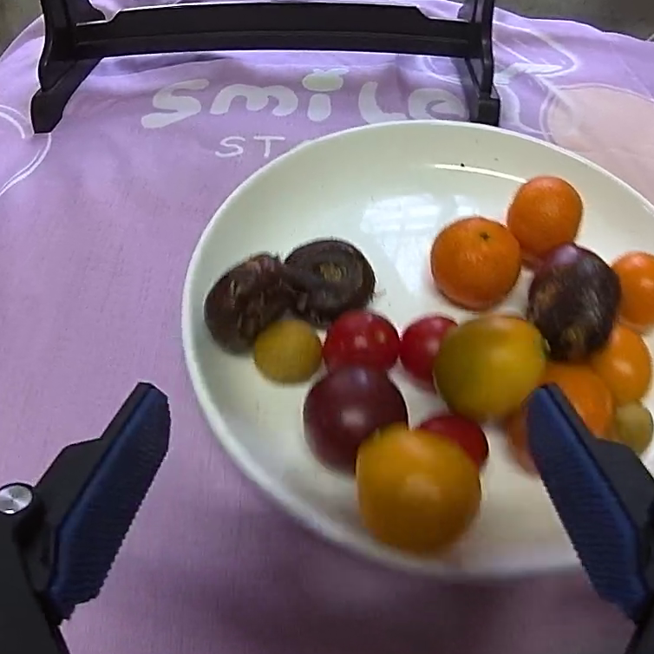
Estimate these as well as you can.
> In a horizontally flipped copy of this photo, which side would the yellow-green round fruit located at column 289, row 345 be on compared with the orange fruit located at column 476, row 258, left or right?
right
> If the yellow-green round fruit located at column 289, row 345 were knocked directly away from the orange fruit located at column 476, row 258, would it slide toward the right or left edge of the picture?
left
